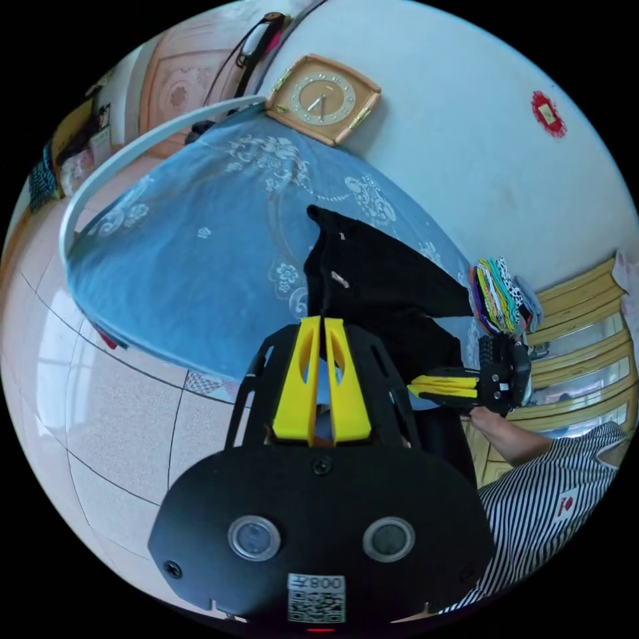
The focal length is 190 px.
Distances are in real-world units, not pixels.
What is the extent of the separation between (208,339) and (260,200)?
37.7 centimetres

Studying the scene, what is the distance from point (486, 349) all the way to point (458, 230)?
0.856m

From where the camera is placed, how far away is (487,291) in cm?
96.8

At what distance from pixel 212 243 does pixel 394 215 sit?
77.5 cm

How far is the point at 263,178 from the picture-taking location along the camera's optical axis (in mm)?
438

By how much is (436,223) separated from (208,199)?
1.350 meters

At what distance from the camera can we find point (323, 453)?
5.1 centimetres

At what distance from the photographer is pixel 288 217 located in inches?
17.54

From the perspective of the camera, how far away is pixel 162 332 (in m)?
0.260

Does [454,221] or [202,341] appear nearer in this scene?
[202,341]

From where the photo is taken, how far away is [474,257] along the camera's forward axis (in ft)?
3.943

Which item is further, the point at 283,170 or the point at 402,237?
the point at 402,237

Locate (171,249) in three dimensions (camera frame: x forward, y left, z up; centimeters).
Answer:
(28.2, 30.6, 15.0)

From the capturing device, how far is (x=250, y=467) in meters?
0.046

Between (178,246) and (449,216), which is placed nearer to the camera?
(178,246)

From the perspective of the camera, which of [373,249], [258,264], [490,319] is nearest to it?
[258,264]

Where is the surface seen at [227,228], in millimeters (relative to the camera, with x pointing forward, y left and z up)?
(354, 215, 216)

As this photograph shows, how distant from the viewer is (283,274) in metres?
0.396

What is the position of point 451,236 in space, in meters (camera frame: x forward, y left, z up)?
(1.118, -0.955, 0.663)

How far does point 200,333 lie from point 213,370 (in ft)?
0.231

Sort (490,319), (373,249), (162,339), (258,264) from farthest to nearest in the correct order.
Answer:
(490,319)
(373,249)
(258,264)
(162,339)

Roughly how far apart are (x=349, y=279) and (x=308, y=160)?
1.831 feet

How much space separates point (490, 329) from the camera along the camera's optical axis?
3.321 feet
